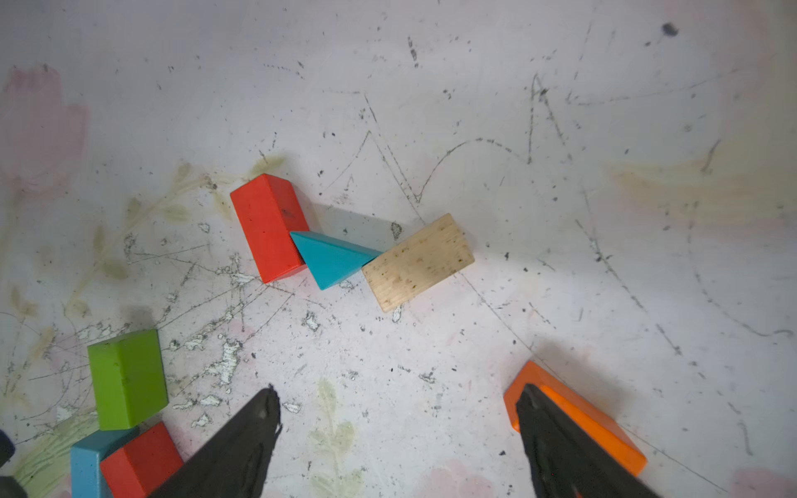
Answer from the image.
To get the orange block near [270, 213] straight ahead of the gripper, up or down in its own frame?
To aim directly at the orange block near [270, 213], the end effector must shift, in its own frame, up.

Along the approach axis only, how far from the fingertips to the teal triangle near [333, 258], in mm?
Estimated 84 mm.

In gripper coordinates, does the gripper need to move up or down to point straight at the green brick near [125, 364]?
For pointing at the green brick near [125, 364], the required vertical shift in the end effector's frame is down.

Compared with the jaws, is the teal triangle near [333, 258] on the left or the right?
Left.

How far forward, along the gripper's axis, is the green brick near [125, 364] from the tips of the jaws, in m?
I'd say 0.085 m.

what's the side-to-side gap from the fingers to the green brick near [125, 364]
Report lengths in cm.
Roughly 20.2 cm left for the green brick near [125, 364].

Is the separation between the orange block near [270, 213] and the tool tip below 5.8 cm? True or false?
false

